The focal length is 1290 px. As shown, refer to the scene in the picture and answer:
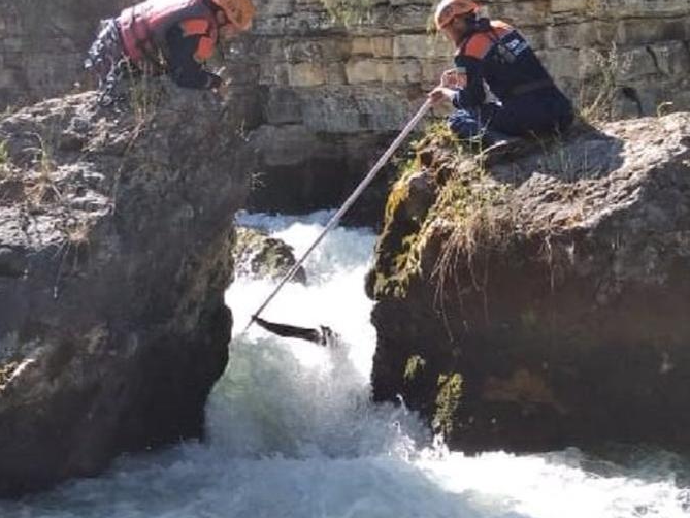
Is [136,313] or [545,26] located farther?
[545,26]

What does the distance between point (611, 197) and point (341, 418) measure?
6.36 ft

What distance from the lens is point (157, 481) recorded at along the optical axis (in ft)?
20.0

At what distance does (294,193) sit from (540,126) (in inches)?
271

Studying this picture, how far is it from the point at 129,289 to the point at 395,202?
68.2 inches

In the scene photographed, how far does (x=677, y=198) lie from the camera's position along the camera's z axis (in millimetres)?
6259

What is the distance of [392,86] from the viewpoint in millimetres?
12663

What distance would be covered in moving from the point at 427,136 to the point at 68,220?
2.25m

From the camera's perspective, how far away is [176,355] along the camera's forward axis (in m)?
6.72

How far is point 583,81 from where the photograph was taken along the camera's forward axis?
37.1ft

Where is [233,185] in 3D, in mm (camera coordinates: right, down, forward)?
(-589, -390, 6776)

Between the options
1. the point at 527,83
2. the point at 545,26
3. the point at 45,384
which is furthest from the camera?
the point at 545,26

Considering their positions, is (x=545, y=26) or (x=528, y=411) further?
(x=545, y=26)

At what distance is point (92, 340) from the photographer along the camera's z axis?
6.07 m

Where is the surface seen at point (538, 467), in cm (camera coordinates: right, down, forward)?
(93, 100, 621)

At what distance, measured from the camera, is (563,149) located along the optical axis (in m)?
6.71

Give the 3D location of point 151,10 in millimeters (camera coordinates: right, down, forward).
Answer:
(-1037, -1327, 6835)

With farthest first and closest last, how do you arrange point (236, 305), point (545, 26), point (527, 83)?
point (545, 26), point (236, 305), point (527, 83)

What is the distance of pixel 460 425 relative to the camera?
667 centimetres

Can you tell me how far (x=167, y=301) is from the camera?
6.56 meters

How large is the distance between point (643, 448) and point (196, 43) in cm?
311

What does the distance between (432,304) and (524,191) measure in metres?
0.75
